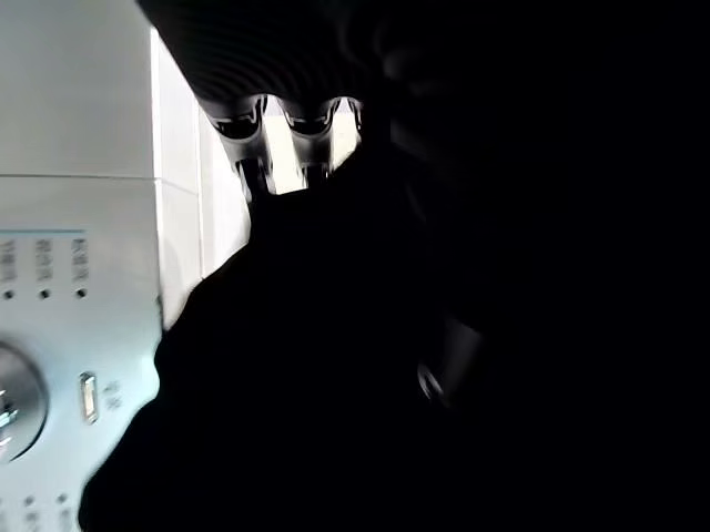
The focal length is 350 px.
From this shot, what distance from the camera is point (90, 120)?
153 mm

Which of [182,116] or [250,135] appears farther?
[182,116]

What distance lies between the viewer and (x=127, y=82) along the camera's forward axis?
6.11 inches

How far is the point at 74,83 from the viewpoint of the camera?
0.152 m

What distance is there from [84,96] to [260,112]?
10.4 cm

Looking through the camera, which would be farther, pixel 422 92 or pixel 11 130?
pixel 11 130

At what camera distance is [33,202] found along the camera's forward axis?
15.1 cm

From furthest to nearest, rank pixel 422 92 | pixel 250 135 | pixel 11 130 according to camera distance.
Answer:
pixel 11 130, pixel 250 135, pixel 422 92

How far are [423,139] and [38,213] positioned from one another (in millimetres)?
177

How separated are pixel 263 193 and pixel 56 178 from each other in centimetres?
10.5

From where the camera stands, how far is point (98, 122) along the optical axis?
0.505ft

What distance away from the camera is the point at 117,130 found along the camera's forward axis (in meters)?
0.156

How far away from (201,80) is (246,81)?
0.011 meters

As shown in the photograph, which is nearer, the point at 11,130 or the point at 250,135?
the point at 250,135

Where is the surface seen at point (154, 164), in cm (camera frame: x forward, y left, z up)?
(15.9, 9.4, 5.5)

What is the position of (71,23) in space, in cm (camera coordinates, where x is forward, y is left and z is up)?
(15.0, 12.8, 11.5)

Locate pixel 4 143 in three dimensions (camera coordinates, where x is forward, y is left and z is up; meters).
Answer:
(0.148, 0.155, 0.061)

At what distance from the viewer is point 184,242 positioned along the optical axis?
182 mm

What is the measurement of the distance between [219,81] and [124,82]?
12.0cm

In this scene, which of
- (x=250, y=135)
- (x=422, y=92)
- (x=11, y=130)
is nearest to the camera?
(x=422, y=92)

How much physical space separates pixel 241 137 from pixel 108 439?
0.489 ft

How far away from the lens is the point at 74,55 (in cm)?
15.1

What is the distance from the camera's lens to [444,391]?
0.074 meters
